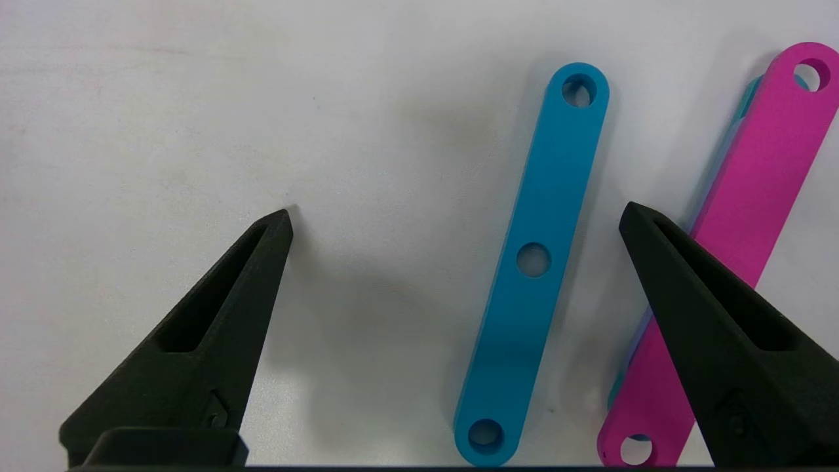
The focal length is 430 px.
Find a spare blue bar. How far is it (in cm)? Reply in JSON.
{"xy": [538, 262], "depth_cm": 12.4}
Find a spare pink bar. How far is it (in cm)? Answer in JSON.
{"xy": [754, 216], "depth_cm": 11.4}
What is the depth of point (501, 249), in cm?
12.7
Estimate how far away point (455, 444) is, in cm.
12.3
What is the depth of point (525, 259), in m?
0.124
